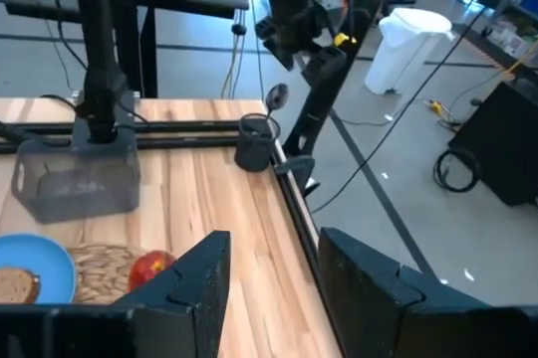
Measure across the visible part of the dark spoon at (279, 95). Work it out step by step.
Physical size ≈ 6.0 cm
Opposite edges: (265, 104), (288, 90)
Apparent size = √((288 - 265)² + (104 - 90)²) = 27 px
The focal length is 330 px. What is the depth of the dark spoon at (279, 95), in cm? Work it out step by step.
Depth = focal length · physical size / apparent size = 330 · 6.0 / 27 = 73.3 cm
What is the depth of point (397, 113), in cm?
262.8
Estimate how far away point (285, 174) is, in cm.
72.8
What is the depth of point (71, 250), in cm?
53.3
